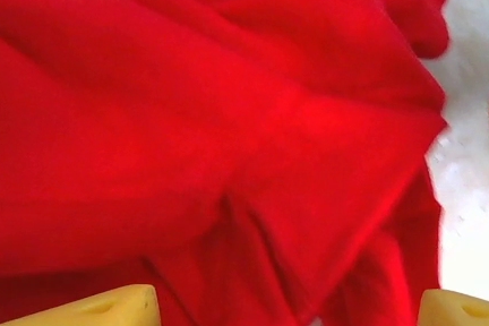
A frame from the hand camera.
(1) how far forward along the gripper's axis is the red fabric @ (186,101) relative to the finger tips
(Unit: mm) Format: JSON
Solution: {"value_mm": 78}
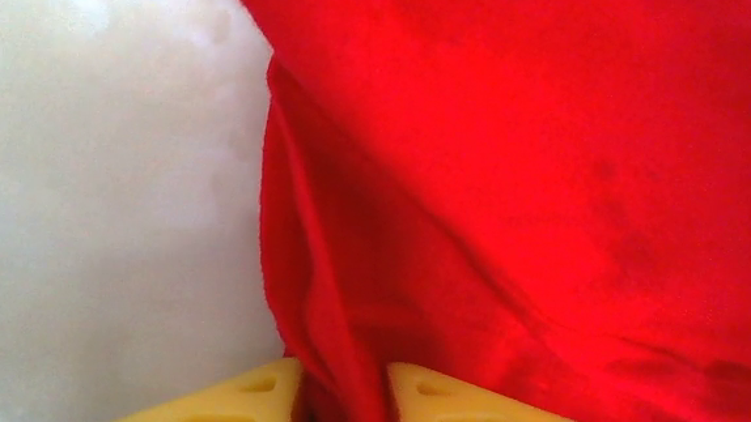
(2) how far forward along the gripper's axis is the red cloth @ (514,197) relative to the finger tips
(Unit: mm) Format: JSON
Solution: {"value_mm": 16}
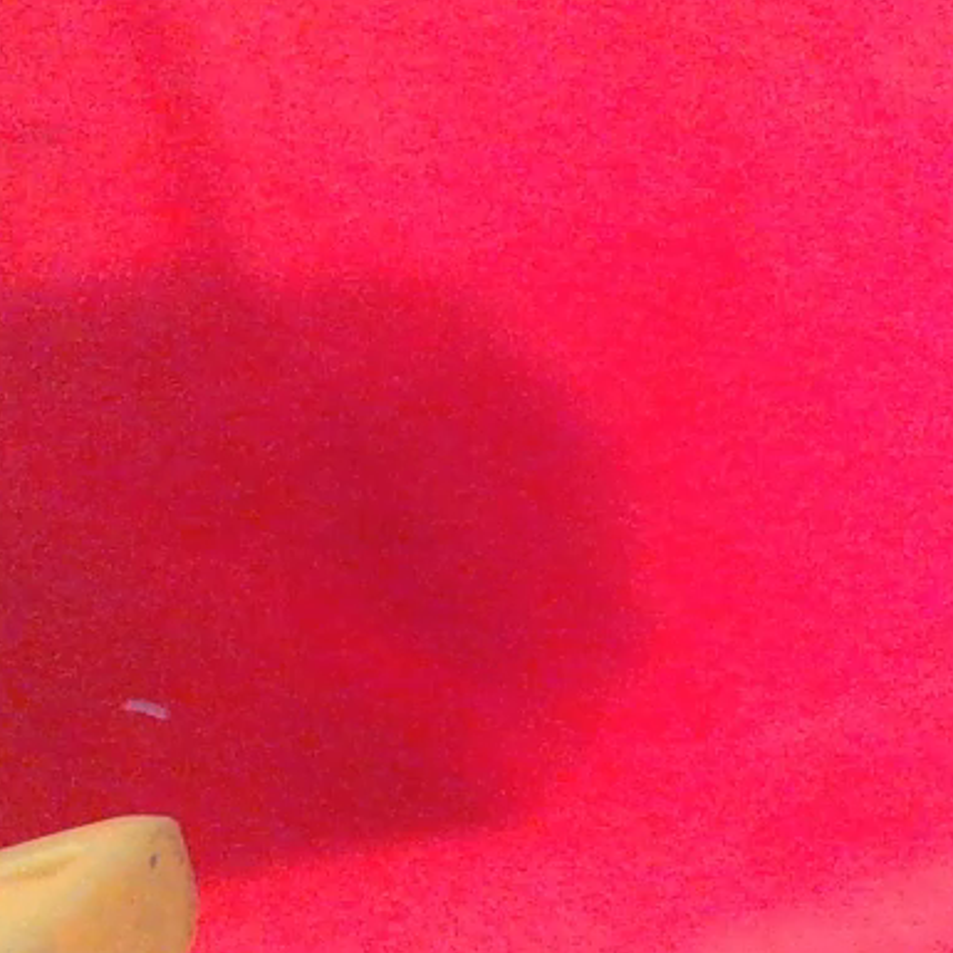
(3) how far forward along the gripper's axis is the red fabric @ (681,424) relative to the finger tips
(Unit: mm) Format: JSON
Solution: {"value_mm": 80}
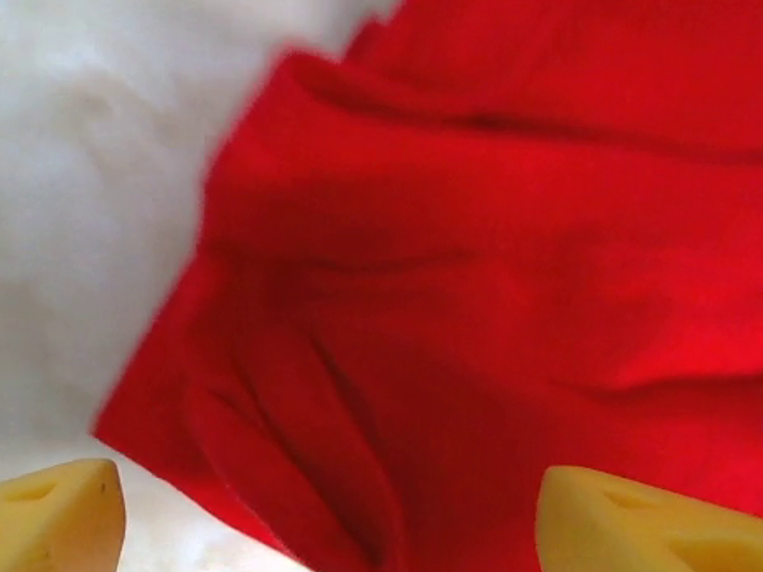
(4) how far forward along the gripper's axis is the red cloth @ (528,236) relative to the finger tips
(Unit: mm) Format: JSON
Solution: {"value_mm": 79}
